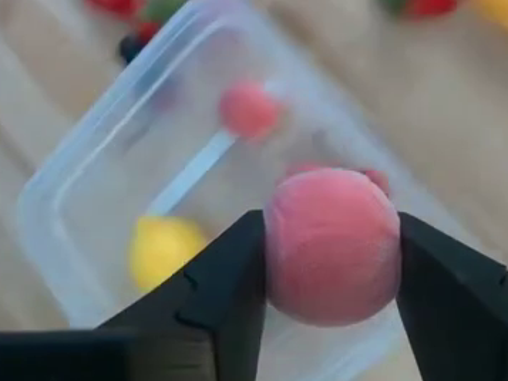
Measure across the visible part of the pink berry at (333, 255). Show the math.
True size ≈ 3.3 cm
Opposite edges: (330, 168), (336, 326)
Size in the image = sqrt((336 - 330)^2 + (326 - 168)^2) = 158 px
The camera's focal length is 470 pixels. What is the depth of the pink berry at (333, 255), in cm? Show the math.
Distance from the camera = focal length * true size / size in the image = 470 * 3.3 / 158 = 9.8 cm
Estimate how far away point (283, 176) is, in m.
0.264
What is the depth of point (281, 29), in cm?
26.8
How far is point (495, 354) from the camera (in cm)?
6.4
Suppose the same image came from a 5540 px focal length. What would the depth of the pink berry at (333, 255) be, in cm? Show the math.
Distance from the camera = focal length * true size / size in the image = 5540 * 3.3 / 158 = 115.7 cm
